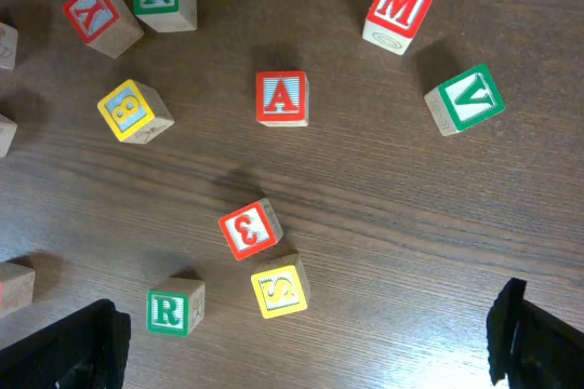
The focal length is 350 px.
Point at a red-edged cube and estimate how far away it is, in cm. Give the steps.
Location: (251, 227)
Edges: (242, 209), (261, 250)
Apparent size = sqrt((261 - 242)**2 + (250 - 209)**2) = 45 px
Physical size ~ 2.9 cm
Distance from the camera = focal length * physical size / apparent size = 350 * 2.9 / 45 = 22.6 cm
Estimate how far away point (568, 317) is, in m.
0.235
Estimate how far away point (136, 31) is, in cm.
24.5
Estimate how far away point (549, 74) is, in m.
0.224
